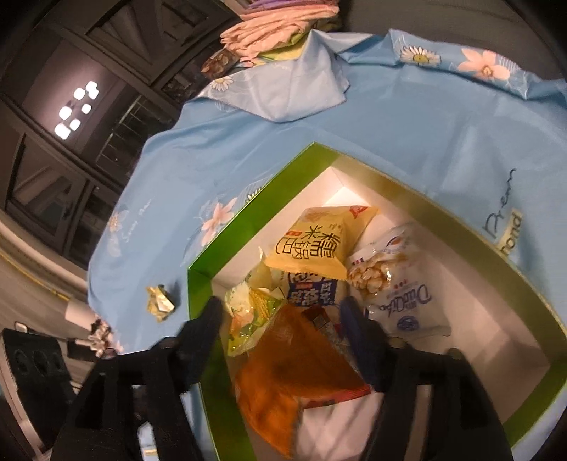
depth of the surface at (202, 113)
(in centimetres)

46.7 centimetres.

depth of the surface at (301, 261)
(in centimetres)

17.0 centimetres.

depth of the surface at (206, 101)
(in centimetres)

45.5 centimetres.

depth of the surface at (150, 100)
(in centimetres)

83.4 centimetres.

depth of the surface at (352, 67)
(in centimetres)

33.1 centimetres.

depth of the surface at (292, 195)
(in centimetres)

22.7 centimetres.

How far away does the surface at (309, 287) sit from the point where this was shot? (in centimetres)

18.3 centimetres.

